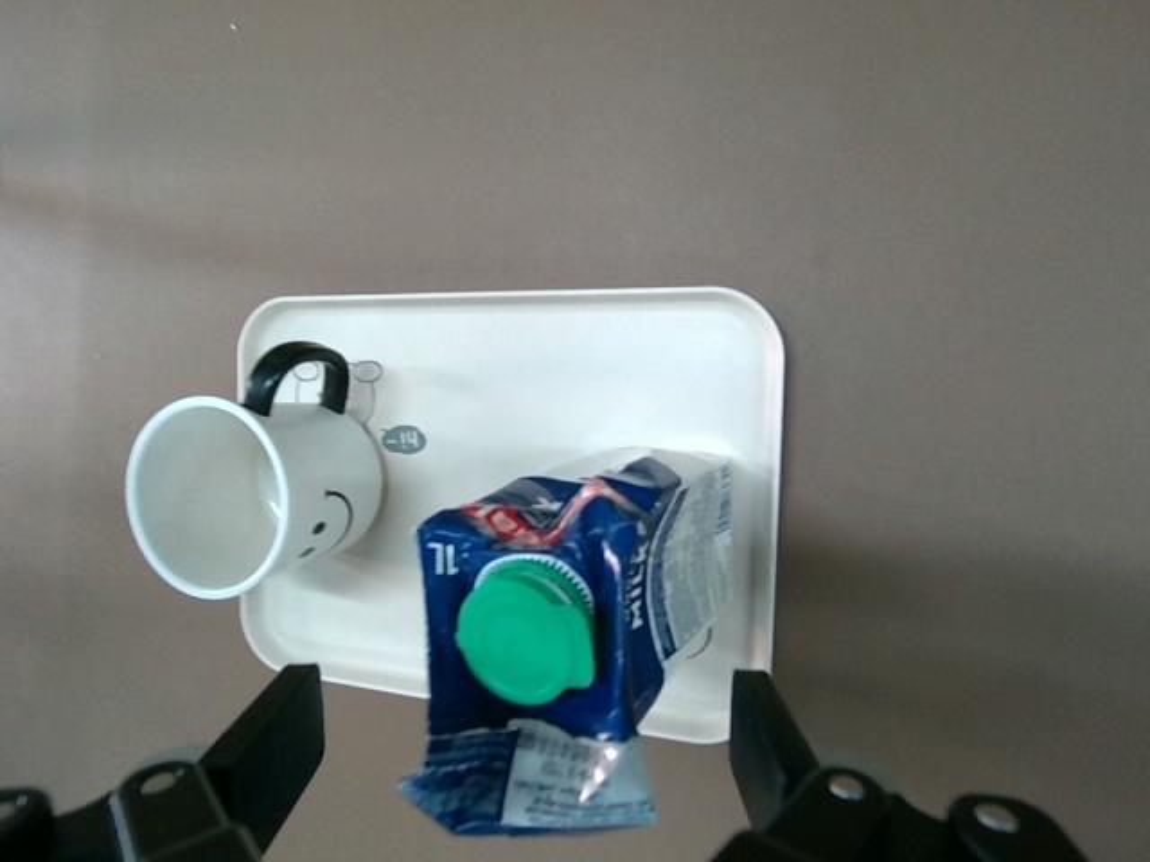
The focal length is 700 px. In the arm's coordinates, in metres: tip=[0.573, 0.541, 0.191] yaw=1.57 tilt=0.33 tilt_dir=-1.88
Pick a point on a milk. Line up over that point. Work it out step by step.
Milk: at (548, 667)
Going straight down, the gripper lands at: (534, 686)
Error right in the image: about 0.007 m
Error up in the image: about 0.008 m
Image right, in the arm's axes = (cos(yaw), sin(yaw)) = (cos(1.57), sin(1.57)) = (0.001, 1.000)
Image up, in the arm's axes = (-sin(yaw), cos(yaw)) = (-1.000, 0.001)
Move = error right * image right + error up * image up = 0.007 * (0.001, 1.000) + 0.008 * (-1.000, 0.001) = (-0.008, 0.007) m
New position = tip + move = (0.573, 0.541) + (-0.008, 0.007) = (0.565, 0.548) m
Distance to move = sqrt((-0.008)^2 + 0.007^2) = 0.011 m
Lined up before moving (within 0.02 m)? 0.011 < 0.02, so yes
